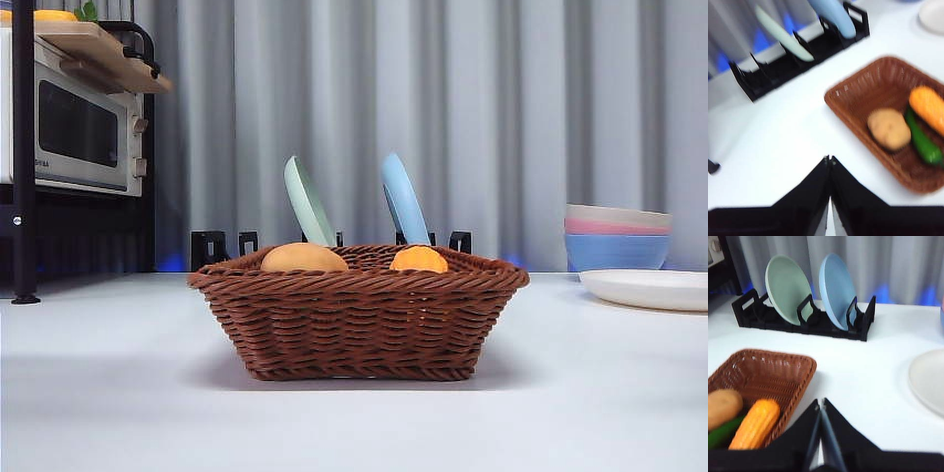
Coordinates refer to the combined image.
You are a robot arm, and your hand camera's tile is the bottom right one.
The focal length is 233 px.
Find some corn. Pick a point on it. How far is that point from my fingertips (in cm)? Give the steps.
Where the fingertips would meet: pixel (822, 415), depth ≈ 12.3 cm
Corn: pixel (755, 423), depth ≈ 35.7 cm
Forward = object depth - fingertip depth = 35.7 - 12.3 = 23.4 cm
Right of the fingertips ≈ -10.1 cm
Down from the fingertips ≈ 6.8 cm
Straight-line distance = sqrt(forward^2 + right^2 + down^2) = sqrt(23.4^2 + (-10.1)^2 + 6.8^2) = 26.4 cm
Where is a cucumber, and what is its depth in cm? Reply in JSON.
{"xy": [715, 439], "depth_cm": 36.1}
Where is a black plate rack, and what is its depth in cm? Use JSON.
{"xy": [810, 327], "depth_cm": 67.3}
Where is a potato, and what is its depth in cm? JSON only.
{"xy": [716, 408], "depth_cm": 38.7}
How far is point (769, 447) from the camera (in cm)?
8.1
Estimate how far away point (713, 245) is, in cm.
80.3
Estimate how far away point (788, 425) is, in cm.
43.1
